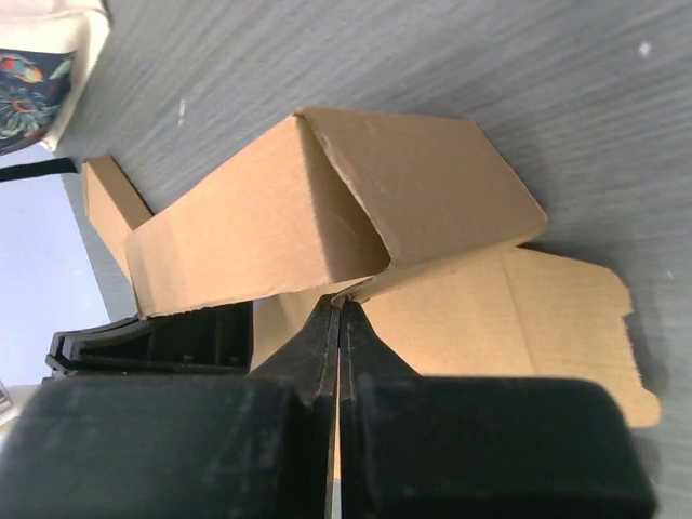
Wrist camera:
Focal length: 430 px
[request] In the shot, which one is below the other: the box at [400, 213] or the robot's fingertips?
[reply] the robot's fingertips
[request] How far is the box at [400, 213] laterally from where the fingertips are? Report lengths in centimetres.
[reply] 1.8 right
